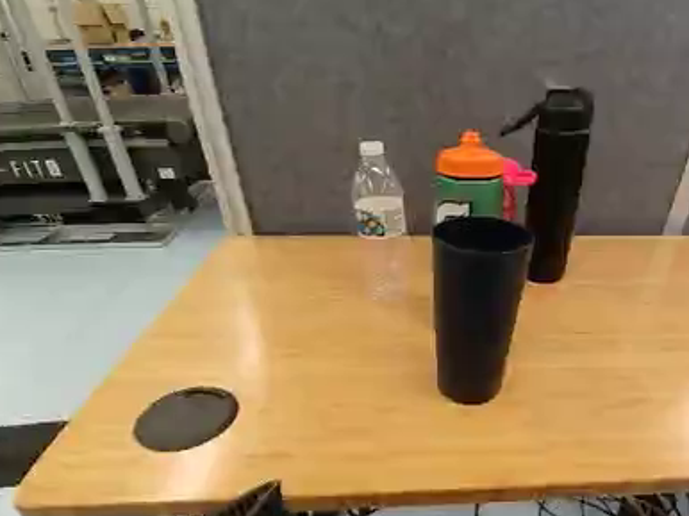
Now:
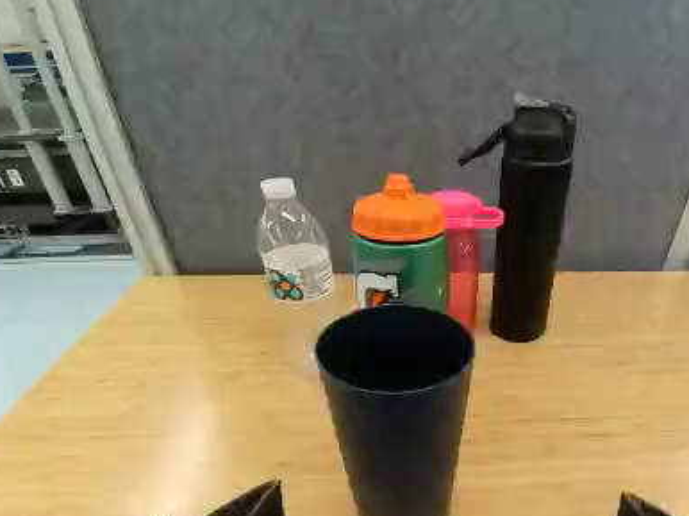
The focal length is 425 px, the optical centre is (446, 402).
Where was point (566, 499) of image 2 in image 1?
[586, 376]
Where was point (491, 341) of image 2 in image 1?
hidden
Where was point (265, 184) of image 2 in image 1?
[361, 144]
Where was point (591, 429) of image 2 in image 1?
[604, 338]
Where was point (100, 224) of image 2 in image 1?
[131, 213]
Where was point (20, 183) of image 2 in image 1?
[58, 172]
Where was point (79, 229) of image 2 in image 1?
[109, 218]
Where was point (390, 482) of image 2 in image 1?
[472, 332]
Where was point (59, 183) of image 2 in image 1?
[96, 172]
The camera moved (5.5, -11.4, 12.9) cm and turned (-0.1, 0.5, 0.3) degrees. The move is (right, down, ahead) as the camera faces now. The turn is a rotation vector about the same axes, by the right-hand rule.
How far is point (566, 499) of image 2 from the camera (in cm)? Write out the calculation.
In image 1: (586, 376)
Lens distortion: small
Corrected for the turn = (586, 376) rotated by (0.1, -0.5, -0.3) degrees = (582, 375)
Disparity in y = 375 - 499 = -124 px
Pixels from centre = 375 - 402 = -27 px
Depth = (focal length · move down - pixels from centre · move ahead) / disparity = (425 · (-11.4) - (-27) · 12.9) / (-124) = (-4845 - (-348.3)) / (-124) = -4496.7 / (-124) = 36.3 cm
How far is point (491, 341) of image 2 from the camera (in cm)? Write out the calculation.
In image 1: hidden, so can't triangulate
Estimated depth ≈ 55.2 cm
